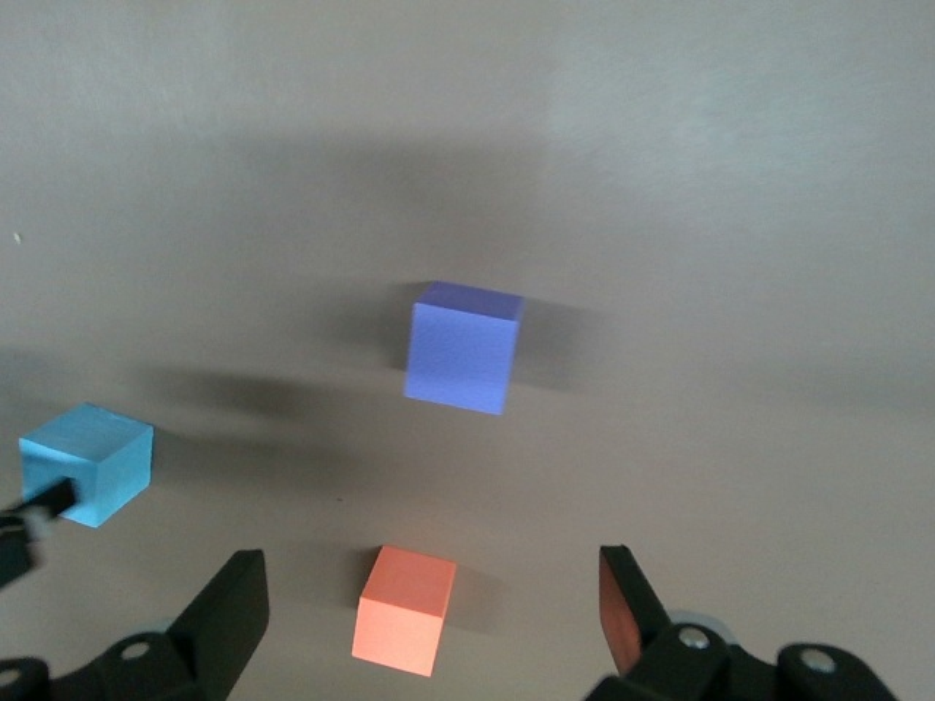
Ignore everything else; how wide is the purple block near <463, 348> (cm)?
6.1

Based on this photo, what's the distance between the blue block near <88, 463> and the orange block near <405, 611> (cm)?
24.6

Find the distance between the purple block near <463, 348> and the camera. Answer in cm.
32.5

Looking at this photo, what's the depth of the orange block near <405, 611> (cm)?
40.5

